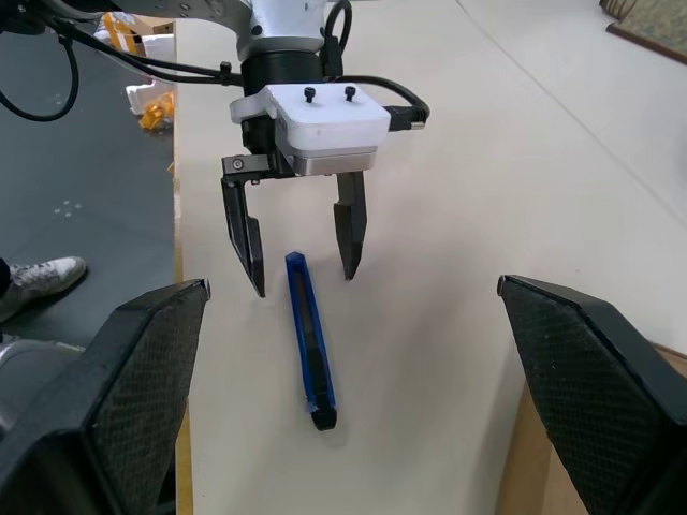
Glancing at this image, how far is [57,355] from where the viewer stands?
38.3 centimetres

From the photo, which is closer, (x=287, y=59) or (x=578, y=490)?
(x=578, y=490)

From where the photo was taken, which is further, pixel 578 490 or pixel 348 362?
pixel 348 362

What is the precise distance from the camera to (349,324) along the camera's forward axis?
10.24 inches

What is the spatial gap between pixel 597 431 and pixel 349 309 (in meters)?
0.203

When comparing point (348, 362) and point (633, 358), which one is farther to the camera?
point (348, 362)

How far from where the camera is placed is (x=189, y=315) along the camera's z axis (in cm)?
8.9

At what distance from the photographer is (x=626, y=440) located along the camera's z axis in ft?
0.200

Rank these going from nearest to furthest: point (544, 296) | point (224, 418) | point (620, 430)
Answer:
point (620, 430), point (544, 296), point (224, 418)

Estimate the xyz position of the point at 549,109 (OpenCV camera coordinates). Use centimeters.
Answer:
(22.2, -15.3, 43.9)

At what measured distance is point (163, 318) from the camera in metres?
0.075

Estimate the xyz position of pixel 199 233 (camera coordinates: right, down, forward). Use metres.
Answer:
(-0.097, -0.016, 0.298)

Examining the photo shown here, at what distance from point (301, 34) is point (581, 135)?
31.8 centimetres

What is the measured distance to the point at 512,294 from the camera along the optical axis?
99 mm

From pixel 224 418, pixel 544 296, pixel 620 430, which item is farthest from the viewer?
pixel 224 418

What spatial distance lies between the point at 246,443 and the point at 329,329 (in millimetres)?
78

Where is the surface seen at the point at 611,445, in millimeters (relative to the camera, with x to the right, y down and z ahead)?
(42, 29, 64)

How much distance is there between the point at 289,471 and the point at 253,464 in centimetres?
1.8

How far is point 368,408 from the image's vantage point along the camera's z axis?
0.748 ft

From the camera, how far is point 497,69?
48.9 centimetres

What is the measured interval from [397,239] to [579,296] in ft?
0.746

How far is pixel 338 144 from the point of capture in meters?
0.177

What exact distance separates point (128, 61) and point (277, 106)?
15.1 cm
